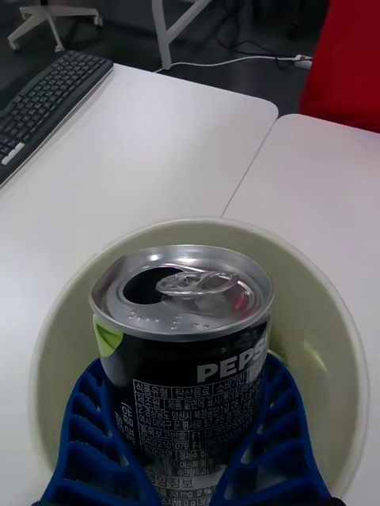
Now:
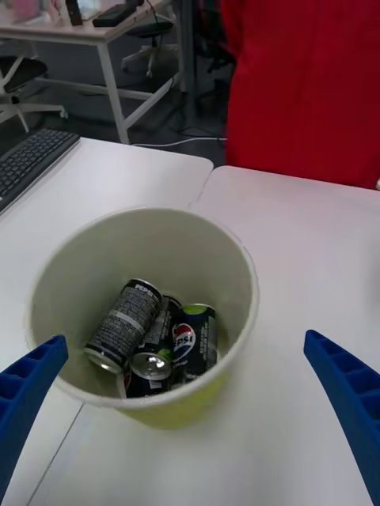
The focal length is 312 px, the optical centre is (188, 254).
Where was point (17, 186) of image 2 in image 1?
[40, 130]
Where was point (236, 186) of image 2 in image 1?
[308, 145]
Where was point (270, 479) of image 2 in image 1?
out of view
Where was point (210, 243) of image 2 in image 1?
[289, 277]
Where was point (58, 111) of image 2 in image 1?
[92, 16]
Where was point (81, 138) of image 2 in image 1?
[114, 65]
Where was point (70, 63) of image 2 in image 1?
out of view
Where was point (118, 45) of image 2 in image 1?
out of view
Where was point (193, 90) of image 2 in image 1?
out of view
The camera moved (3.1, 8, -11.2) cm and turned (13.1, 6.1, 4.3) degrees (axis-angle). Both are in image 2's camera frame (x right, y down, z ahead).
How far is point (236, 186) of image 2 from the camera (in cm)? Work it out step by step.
Same point in image 1: (308, 145)
Lens distortion: small
Corrected for the turn = (308, 145) rotated by (-13.1, -6.1, -4.3) degrees = (261, 216)
Shift in y = 216 - 186 = 30 px
Pixels from centre = 216 - 254 = -38 px
Depth = (focal length × move down - pixels from centre × move ahead) / shift = (312 × 8 - (-38) × (-11.2)) / 30 = (2496 - 425.6) / 30 = 2070.4 / 30 = 69.0 cm
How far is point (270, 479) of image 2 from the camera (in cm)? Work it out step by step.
Same point in image 1: out of view, so can't triangulate
Depth by eye ≈ 36.4 cm
